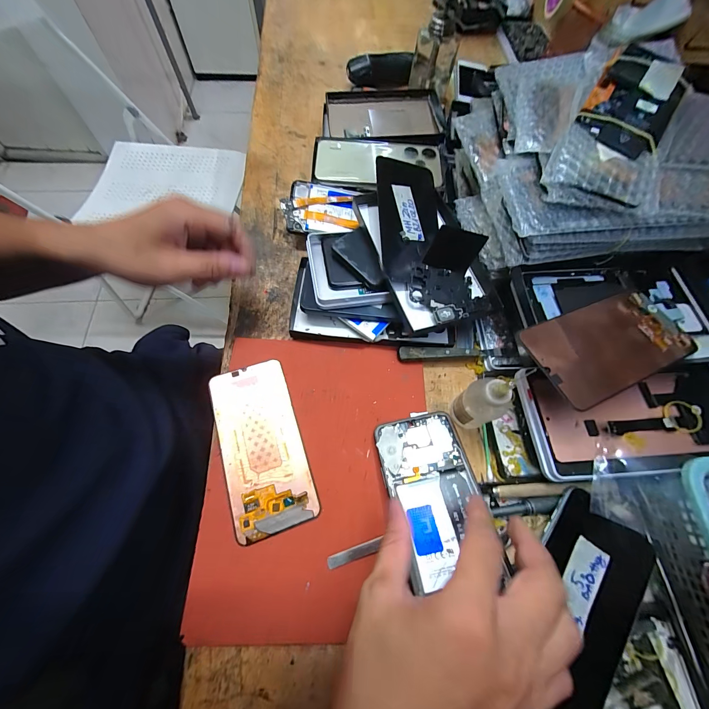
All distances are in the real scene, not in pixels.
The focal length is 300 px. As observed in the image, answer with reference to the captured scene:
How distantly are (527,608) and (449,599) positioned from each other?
45 millimetres

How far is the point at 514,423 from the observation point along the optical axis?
30.3 cm

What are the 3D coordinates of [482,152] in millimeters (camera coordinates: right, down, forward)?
(129, -203, 299)

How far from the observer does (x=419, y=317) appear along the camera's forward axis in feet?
1.02

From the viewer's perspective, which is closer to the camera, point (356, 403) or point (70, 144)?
point (356, 403)

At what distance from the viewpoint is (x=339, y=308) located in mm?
318

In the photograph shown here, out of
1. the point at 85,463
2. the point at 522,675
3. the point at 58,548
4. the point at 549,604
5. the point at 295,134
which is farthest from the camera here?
the point at 295,134

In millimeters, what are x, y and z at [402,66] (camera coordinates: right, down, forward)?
(82, -491, 509)

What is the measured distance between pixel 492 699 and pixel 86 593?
0.989 feet

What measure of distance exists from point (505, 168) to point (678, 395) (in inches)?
10.05

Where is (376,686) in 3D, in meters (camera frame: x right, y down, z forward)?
(0.010, 0.156, 0.141)

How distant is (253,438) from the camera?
0.28m

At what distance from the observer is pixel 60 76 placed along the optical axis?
914 mm

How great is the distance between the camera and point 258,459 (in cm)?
27.6

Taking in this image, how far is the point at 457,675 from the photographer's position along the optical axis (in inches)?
5.23

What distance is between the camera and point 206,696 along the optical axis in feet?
0.71

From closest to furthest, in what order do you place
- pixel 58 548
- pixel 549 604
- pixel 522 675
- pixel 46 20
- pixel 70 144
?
pixel 522 675 → pixel 549 604 → pixel 58 548 → pixel 46 20 → pixel 70 144

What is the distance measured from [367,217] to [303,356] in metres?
0.18

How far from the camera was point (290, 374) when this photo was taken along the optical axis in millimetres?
314

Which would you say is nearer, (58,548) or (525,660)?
(525,660)

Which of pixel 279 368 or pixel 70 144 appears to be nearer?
pixel 279 368

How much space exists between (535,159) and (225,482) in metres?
0.39

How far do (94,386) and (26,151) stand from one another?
162.8 centimetres
